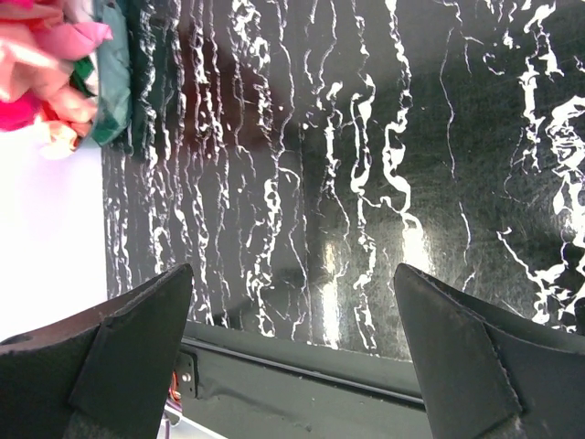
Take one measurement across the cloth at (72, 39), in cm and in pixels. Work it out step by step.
Real span ≈ 5.7 cm
Edges: (72, 24), (74, 59)
Span in the image = √((74 - 72)² + (59 - 24)²) = 35 px
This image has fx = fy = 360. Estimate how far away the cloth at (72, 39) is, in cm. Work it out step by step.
Depth = focal length · real span / span in the image = 360 · 5.7 / 35 = 58.6 cm
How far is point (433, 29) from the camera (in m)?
0.323
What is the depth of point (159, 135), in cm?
64.1
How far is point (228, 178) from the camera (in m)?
0.514
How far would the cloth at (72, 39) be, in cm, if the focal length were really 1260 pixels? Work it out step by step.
Depth = focal length · real span / span in the image = 1260 · 5.7 / 35 = 205.2 cm
